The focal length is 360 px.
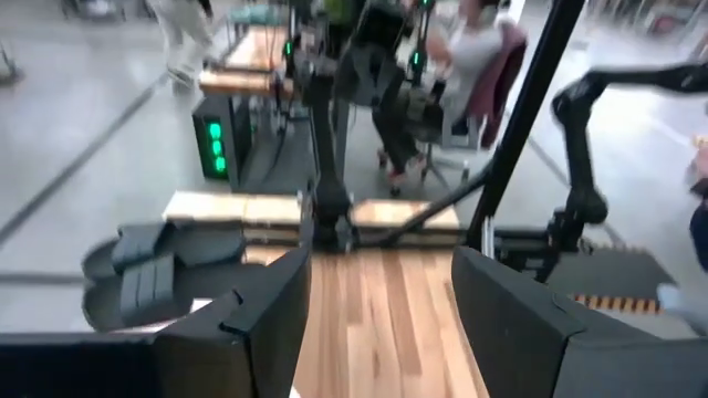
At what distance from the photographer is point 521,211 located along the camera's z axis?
8.116ft

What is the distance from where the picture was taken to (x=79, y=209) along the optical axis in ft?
6.998

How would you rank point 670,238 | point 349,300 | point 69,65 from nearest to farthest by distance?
1. point 349,300
2. point 670,238
3. point 69,65

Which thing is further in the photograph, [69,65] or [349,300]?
[69,65]

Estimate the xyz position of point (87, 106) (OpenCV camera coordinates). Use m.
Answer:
(-2.363, -0.841, 3.124)

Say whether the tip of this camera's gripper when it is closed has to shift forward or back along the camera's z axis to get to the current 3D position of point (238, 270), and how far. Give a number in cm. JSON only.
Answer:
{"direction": "forward", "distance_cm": 45.2}

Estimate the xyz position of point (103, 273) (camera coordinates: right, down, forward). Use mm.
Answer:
(-380, 107, 533)

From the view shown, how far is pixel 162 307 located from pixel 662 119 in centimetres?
523.8

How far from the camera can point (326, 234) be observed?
0.838 meters

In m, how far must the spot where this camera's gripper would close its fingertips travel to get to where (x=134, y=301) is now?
0.498

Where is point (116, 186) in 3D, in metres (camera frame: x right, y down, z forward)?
(-1.570, -0.104, 2.330)

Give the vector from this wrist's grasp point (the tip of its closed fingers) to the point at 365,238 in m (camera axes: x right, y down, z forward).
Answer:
(0.012, 0.069, 0.769)

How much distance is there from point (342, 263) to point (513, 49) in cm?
157.2

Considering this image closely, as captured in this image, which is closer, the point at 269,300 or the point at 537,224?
the point at 269,300

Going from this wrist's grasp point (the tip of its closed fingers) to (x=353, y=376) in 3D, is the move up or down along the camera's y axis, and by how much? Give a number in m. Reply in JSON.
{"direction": "down", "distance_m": 0.286}

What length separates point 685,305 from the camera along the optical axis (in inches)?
34.18

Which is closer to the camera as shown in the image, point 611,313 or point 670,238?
point 611,313

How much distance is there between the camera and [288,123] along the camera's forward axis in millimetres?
2831

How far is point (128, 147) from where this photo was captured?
8.809 ft

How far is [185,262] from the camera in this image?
1.779 feet

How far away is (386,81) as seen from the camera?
408mm

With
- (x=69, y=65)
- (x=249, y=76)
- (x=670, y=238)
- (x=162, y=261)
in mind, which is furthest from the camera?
(x=69, y=65)

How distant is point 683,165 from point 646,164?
370mm

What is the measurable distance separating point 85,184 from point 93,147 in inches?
18.54

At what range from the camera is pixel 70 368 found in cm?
3.5

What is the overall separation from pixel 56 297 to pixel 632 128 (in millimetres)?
4948

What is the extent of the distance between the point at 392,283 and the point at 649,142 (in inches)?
159.08
